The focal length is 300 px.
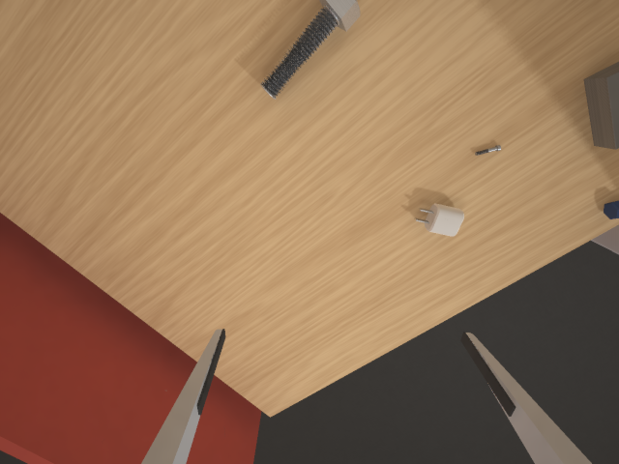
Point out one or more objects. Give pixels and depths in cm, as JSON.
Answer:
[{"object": "bolt", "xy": [488, 150], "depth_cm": 31.2}, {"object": "plug", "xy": [443, 219], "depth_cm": 32.6}]

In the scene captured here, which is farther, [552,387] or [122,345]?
[552,387]

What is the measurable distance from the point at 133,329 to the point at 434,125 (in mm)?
481

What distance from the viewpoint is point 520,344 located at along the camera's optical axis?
4.882ft

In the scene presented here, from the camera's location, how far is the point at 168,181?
33.3 cm

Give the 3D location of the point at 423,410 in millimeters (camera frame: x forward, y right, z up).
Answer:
(1695, 647, -1016)

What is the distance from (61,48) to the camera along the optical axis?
28.1 centimetres

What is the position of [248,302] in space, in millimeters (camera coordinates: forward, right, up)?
(400, -83, -94)

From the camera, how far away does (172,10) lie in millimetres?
268

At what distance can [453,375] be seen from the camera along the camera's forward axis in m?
1.579

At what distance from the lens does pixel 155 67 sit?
0.287 metres

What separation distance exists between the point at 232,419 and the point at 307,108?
48.1 cm

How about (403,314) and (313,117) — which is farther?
(403,314)

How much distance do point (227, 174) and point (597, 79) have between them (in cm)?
36.9

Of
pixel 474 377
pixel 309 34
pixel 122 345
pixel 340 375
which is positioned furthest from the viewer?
pixel 474 377

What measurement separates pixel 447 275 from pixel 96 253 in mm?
443

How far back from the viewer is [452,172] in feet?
1.073

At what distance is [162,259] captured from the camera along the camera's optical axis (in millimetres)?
374
